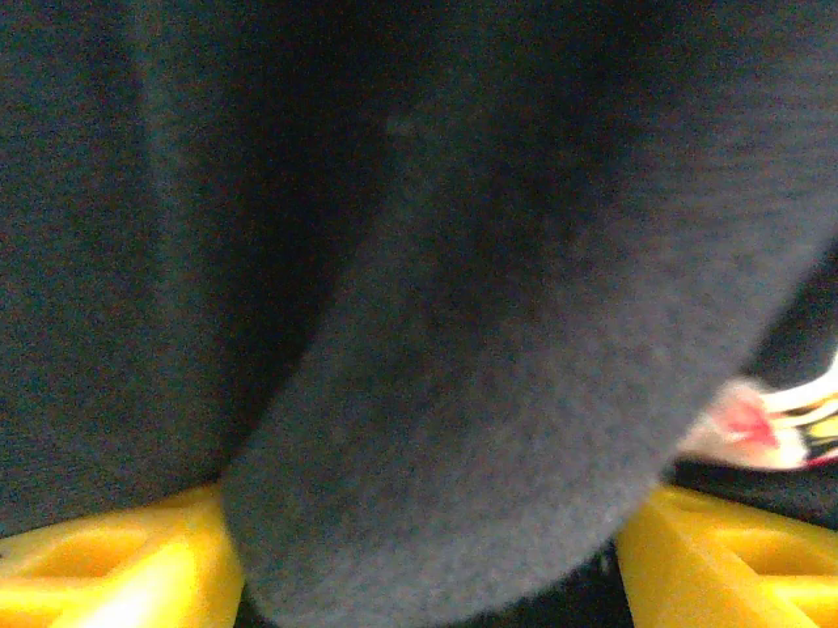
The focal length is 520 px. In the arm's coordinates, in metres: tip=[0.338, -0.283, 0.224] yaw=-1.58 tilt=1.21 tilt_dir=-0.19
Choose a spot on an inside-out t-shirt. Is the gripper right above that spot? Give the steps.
Inside-out t-shirt: pixel (432, 393)
Spot straight below the gripper: (432, 507)
Offset right in the image ≈ -0.018 m
Offset up in the image ≈ -0.002 m
Image right, in the arm's axes = (cos(yaw), sin(yaw)) = (cos(-1.58), sin(-1.58)) = (-0.009, -1.000)
Image up, in the arm's axes = (-sin(yaw), cos(yaw)) = (1.000, -0.009)
Move = offset right × image right + offset up × image up = -0.018 × (-0.009, -1.000) + (-0.002) × (1.000, -0.009) = (-0.002, 0.018) m
Goal = tip + move = (0.338, -0.283) + (-0.002, 0.018) = (0.336, -0.265) m
Distance to move = √((-0.002)² + 0.018²) = 0.018 m
Lined up (within 0.02 m)? 0.018 < 0.02, so yes
